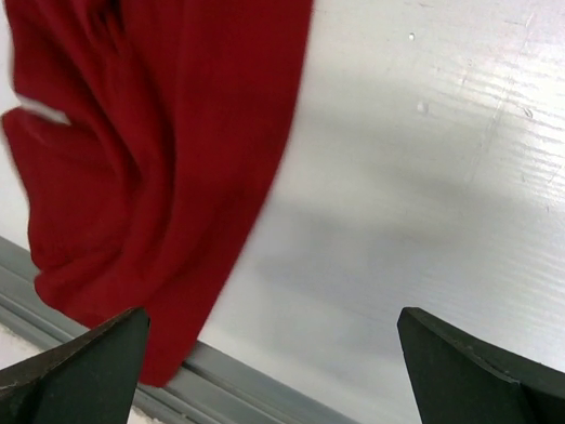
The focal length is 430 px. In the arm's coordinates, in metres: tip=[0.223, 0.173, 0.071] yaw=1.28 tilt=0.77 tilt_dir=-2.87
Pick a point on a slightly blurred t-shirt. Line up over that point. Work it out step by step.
Slightly blurred t-shirt: pixel (165, 151)
Spot straight below the gripper: (347, 265)
Offset right in the image ≈ -0.106 m
Offset up in the image ≈ 0.059 m
Image right, in the arm's axes = (cos(yaw), sin(yaw)) = (cos(1.28), sin(1.28)) = (0.287, 0.958)
Image up, in the arm's axes = (-sin(yaw), cos(yaw)) = (-0.958, 0.287)
Move = offset right × image right + offset up × image up = -0.106 × (0.287, 0.958) + 0.059 × (-0.958, 0.287) = (-0.087, -0.085) m
New position = tip + move = (0.223, 0.173) + (-0.087, -0.085) = (0.136, 0.088) m
Length of the move = √((-0.087)² + (-0.085)²) = 0.122 m
Lined up already (within 0.02 m)? 0.122 ≥ 0.02, so no
